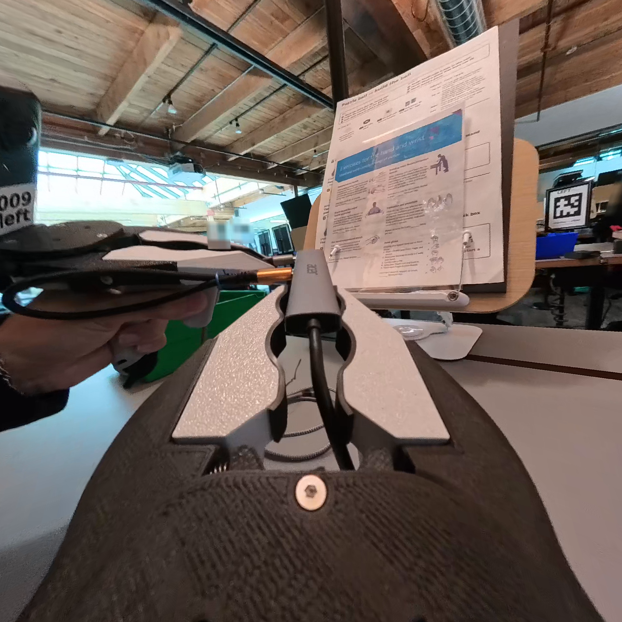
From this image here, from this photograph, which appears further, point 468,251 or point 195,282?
point 468,251

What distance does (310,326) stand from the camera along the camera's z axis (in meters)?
0.10

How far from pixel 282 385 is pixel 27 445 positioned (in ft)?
1.38

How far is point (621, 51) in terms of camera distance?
13.143 feet

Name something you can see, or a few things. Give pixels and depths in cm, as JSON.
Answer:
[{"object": "orange plug", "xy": [274, 275], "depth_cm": 16.7}, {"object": "hub", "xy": [309, 269], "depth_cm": 14.3}, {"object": "green bin", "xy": [188, 336], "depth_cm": 47.0}]

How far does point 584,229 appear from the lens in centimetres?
198.9

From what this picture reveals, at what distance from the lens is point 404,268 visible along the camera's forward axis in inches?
14.64

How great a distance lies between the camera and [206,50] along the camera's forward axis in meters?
3.22

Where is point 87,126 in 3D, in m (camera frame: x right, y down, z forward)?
(-3.632, -2.990, 4.237)

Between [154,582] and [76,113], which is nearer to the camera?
[154,582]

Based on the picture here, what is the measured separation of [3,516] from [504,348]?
58.4cm

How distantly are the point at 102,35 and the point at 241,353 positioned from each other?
4.62 meters

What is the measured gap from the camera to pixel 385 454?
0.194 ft

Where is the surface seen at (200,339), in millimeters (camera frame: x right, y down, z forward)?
(-208, 53, 490)

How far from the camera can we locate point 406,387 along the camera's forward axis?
0.248ft

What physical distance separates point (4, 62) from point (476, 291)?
536.1cm

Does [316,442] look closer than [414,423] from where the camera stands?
No

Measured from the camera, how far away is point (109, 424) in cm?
32.8
